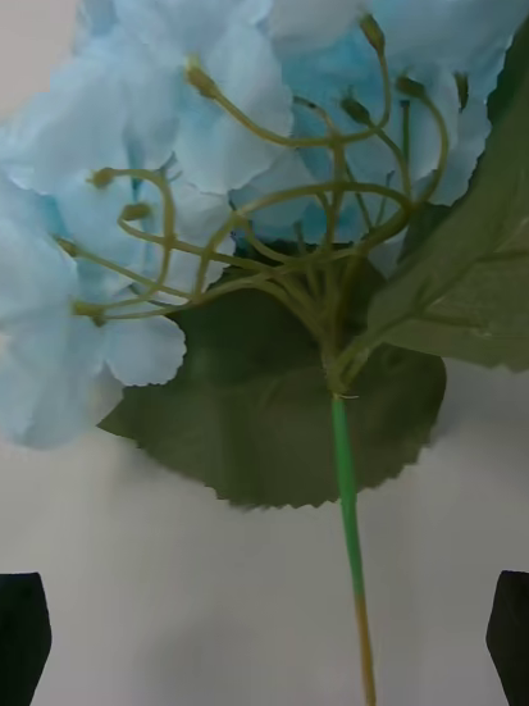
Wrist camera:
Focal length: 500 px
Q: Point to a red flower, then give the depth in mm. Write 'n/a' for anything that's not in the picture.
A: n/a
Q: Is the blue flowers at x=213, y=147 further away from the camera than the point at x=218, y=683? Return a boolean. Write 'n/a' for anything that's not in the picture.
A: false
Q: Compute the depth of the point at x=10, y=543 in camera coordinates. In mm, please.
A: 159 mm
